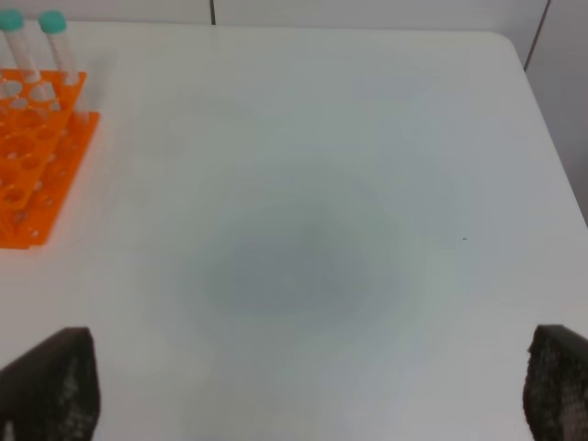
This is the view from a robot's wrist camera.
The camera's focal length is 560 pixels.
Depth of point <394, 53> from the viewer?

about 64.1 centimeters

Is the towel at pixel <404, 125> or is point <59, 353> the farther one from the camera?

I can't tell, because I don't see any towel.

Find a rack and give the pixel.

<37, 156>

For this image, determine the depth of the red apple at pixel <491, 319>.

I can't see the red apple here.

